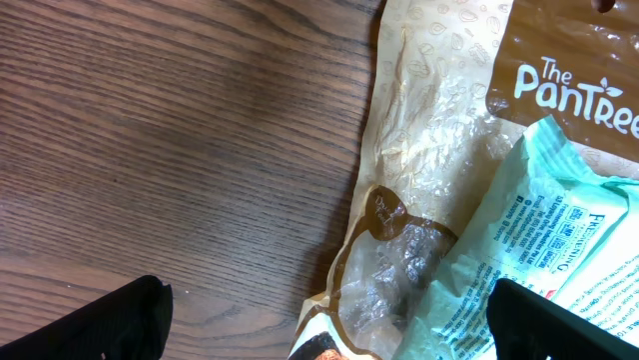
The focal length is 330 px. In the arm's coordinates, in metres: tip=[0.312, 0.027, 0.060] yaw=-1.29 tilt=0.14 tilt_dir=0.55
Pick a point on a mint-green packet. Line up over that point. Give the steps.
Mint-green packet: pixel (559, 250)
Spot straight below the gripper: (324, 205)
Gap right in the picture ≈ 0.072 m
Gap up in the picture ≈ 0.014 m (measured parallel to the ground, though from here the point appears below the landing spot)
Picture right, in the arm's axes = (cos(yaw), sin(yaw)) = (cos(-1.29), sin(-1.29)) = (0.277, -0.961)
Picture up, in the arm's axes = (-sin(yaw), cos(yaw)) = (0.961, 0.277)
Move = gap right × picture right + gap up × picture up = 0.072 × (0.277, -0.961) + 0.014 × (0.961, 0.277) = (0.033, -0.065) m
Goal = tip + move = (0.312, 0.027) + (0.033, -0.065) = (0.345, -0.038) m
Distance to move = √(0.033² + (-0.065)²) = 0.073 m
Lined up before the move (within 0.02 m)? 0.073 ≥ 0.02, so no
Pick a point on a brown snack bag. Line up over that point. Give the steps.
Brown snack bag: pixel (439, 180)
Spot straight below the gripper: (324, 205)
Gap right in the picture ≈ 0.045 m
Gap up in the picture ≈ 0.023 m
Picture right, in the arm's axes = (cos(yaw), sin(yaw)) = (cos(-1.29), sin(-1.29)) = (0.277, -0.961)
Picture up, in the arm's axes = (-sin(yaw), cos(yaw)) = (0.961, 0.277)
Move = gap right × picture right + gap up × picture up = 0.045 × (0.277, -0.961) + 0.023 × (0.961, 0.277) = (0.035, -0.037) m
Goal = tip + move = (0.312, 0.027) + (0.035, -0.037) = (0.347, -0.010) m
Distance to move = √(0.035² + (-0.037)²) = 0.051 m
Lined up before the move (within 0.02 m)? 0.051 ≥ 0.02, so no
